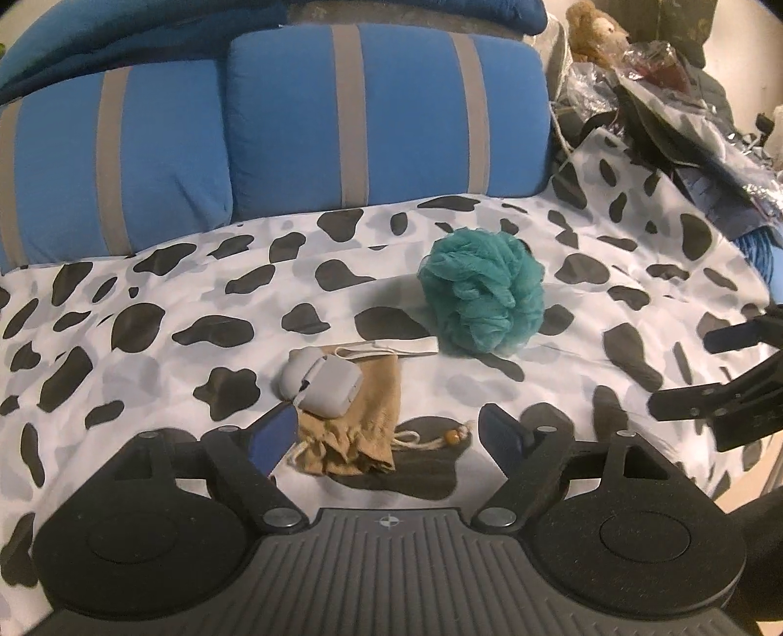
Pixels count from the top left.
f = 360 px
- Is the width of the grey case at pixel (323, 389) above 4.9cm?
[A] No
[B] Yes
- B
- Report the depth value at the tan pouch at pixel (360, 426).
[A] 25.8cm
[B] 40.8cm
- A
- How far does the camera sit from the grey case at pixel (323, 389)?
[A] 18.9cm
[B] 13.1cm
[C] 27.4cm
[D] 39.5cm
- C
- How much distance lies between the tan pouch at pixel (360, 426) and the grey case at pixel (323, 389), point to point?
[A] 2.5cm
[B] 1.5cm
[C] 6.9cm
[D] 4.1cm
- D
